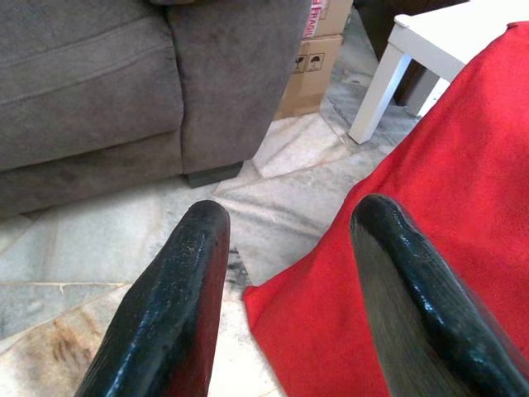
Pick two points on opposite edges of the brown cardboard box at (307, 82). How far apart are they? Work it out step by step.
True span: about 23.5 cm
Endpoints: (295, 115), (324, 37)
Span in pixels = sqrt((324 - 295)^2 + (115 - 37)^2) = 83 px
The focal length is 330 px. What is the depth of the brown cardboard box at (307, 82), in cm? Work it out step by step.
Distance from the camera = focal length * true span / span in pixels = 330 * 23.5 / 83 = 93.4 cm
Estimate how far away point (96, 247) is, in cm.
69.6
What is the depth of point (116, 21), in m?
0.433
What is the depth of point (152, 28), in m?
0.454
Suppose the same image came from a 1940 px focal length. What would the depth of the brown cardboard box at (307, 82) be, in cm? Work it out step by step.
Distance from the camera = focal length * true span / span in pixels = 1940 * 23.5 / 83 = 549.3 cm
